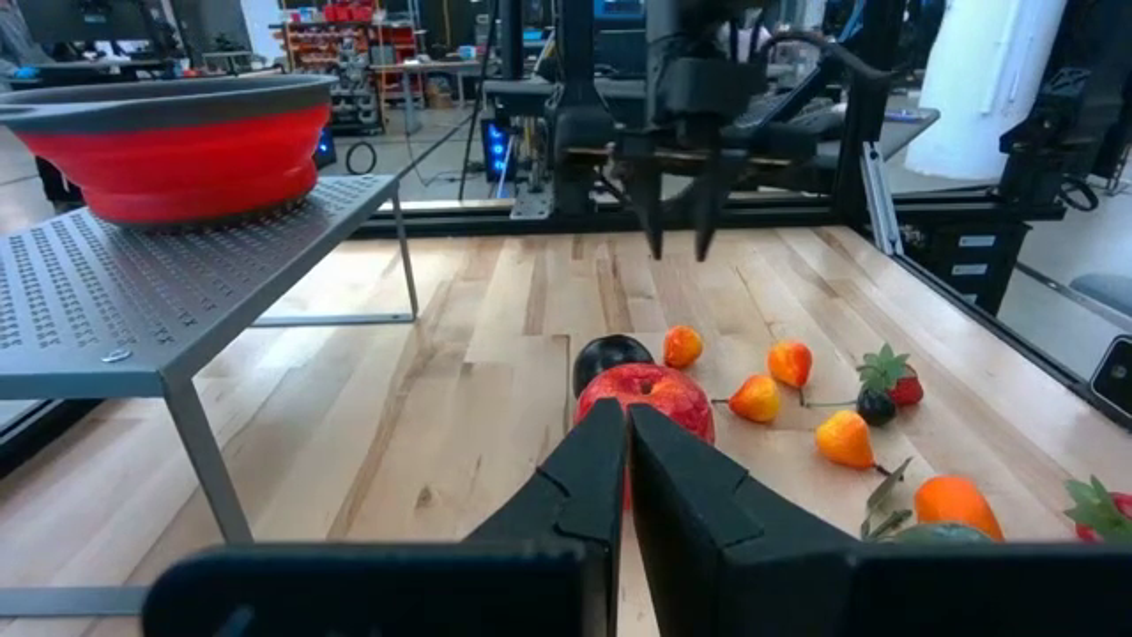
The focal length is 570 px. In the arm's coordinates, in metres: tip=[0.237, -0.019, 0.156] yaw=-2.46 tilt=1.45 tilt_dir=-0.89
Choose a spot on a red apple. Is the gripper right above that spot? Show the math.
Red apple: pixel (646, 383)
Where the gripper would land: below the image
Offset right in the image ≈ 0.029 m
Offset up in the image ≈ 0.185 m
Image right, in the arm's axes = (cos(yaw), sin(yaw)) = (cos(-2.46), sin(-2.46)) = (-0.777, -0.630)
Image up, in the arm's axes = (-sin(yaw), cos(yaw)) = (0.630, -0.777)
Move = offset right * image right + offset up * image up = 0.029 * (-0.777, -0.630) + 0.185 * (0.630, -0.777) = (0.094, -0.162) m
New position = tip + move = (0.237, -0.019) + (0.094, -0.162) = (0.331, -0.181) m
Length of the move = sqrt(0.094^2 + (-0.162)^2) = 0.187 m
Lined up (within 0.02 m)? 0.187 >= 0.02, so no
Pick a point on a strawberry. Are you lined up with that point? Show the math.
Strawberry: pixel (1102, 512)
Where the gripper would land: below the image
Offset right in the image ≈ 0.277 m
Offset up in the image ≈ 0.143 m
Image right, in the arm's axes = (cos(yaw), sin(yaw)) = (cos(-2.46), sin(-2.46)) = (-0.777, -0.630)
Image up, in the arm's axes = (-sin(yaw), cos(yaw)) = (0.630, -0.777)
Move = offset right * image right + offset up * image up = 0.277 * (-0.777, -0.630) + 0.143 * (0.630, -0.777) = (-0.125, -0.286) m
New position = tip + move = (0.237, -0.019) + (-0.125, -0.286) = (0.112, -0.305) m
Length of the move = sqrt((-0.125)^2 + (-0.286)^2) = 0.312 m
Lined up (within 0.02 m)? 0.312 >= 0.02, so no
